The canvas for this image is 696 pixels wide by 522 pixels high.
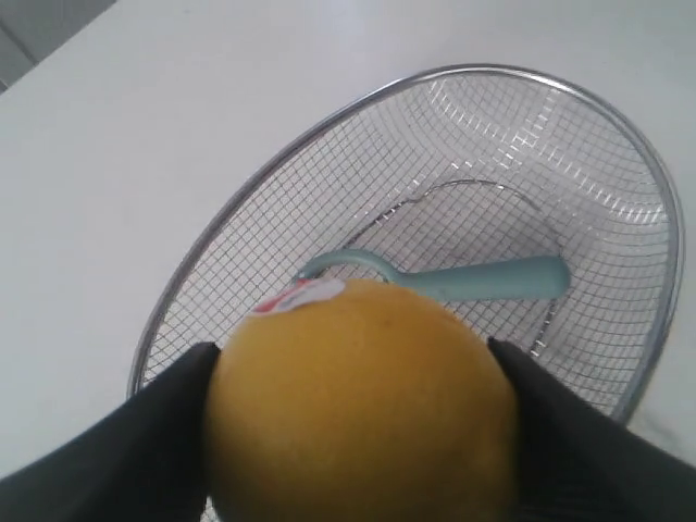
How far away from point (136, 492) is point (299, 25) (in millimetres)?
428

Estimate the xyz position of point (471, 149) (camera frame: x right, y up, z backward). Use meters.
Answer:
(0.081, 0.056, -0.345)

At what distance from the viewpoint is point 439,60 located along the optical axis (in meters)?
0.403

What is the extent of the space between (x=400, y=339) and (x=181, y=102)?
1.287ft

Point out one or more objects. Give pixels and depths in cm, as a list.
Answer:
- yellow-orange lemon (363, 408): 8.2 cm
- peeler (479, 280): 30.8 cm

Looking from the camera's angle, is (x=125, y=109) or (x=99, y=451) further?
(x=125, y=109)

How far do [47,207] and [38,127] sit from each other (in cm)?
8.4

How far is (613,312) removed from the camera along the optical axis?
284 millimetres

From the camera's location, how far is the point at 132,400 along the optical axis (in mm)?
90

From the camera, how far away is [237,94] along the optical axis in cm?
42.6

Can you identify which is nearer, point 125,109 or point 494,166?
point 494,166

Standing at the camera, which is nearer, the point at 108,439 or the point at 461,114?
the point at 108,439

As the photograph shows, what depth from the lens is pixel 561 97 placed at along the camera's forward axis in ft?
1.032

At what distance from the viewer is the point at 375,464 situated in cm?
7.9

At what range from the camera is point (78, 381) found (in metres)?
0.341

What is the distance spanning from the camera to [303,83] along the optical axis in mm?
418

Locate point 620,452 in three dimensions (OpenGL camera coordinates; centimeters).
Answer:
(3.8, -3.0, -7.5)

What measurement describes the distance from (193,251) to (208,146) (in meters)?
0.139
